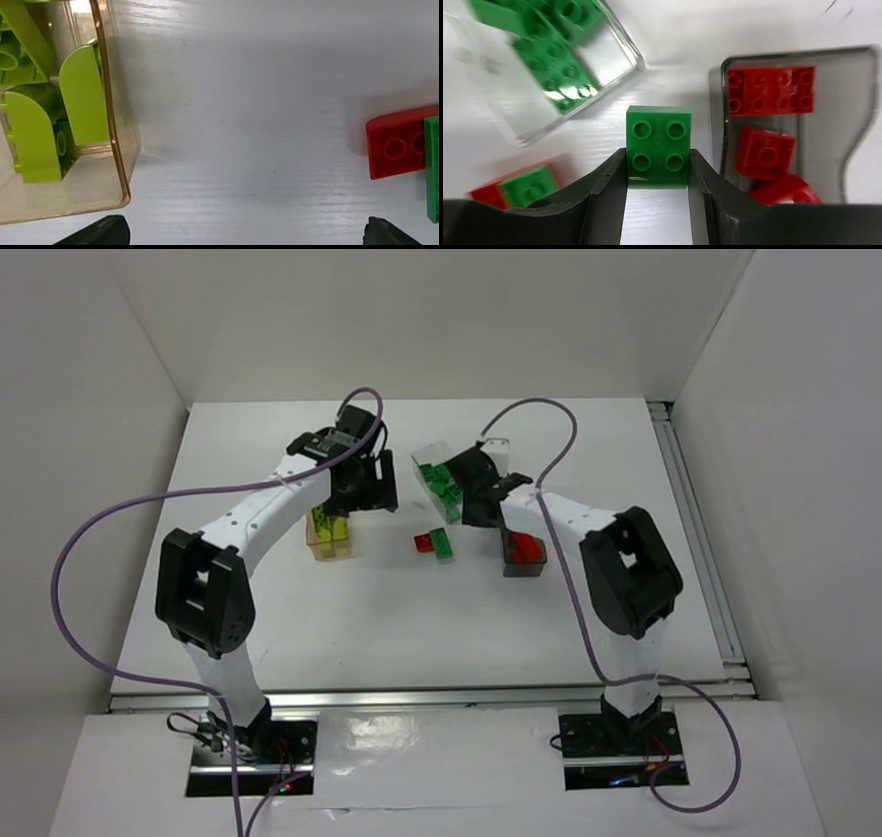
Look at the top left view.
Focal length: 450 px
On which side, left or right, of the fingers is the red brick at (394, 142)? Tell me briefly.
To line up with the red brick at (394, 142), the gripper must shift right.
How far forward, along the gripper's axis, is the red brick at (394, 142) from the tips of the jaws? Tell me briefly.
The approach depth from the fingertips to the red brick at (394, 142) is about 3.8 inches.
